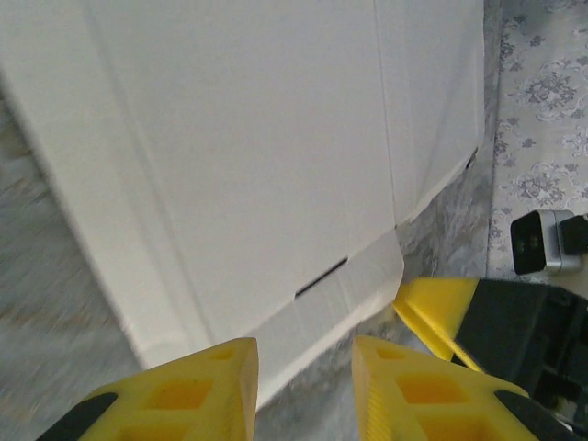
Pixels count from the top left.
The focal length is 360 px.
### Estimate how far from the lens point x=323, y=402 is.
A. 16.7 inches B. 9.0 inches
B.

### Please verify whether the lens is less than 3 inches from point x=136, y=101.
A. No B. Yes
A.

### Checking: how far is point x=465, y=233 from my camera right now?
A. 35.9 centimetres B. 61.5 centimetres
A.

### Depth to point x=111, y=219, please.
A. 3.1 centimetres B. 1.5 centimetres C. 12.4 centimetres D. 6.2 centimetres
C.

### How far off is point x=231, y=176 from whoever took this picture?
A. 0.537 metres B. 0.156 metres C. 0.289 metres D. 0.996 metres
B.

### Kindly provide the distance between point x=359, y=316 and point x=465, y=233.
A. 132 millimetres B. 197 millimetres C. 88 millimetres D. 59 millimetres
B.

